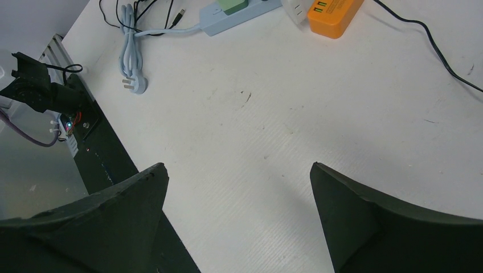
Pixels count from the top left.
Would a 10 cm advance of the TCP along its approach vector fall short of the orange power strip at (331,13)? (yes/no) Yes.
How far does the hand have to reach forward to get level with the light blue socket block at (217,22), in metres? Still 0.322 m.
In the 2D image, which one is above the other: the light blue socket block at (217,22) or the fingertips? The light blue socket block at (217,22) appears above the fingertips in the 2D image.
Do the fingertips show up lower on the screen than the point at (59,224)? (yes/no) No.
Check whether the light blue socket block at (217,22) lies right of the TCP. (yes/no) No.
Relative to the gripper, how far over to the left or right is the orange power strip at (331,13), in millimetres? 114 mm to the right, approximately.
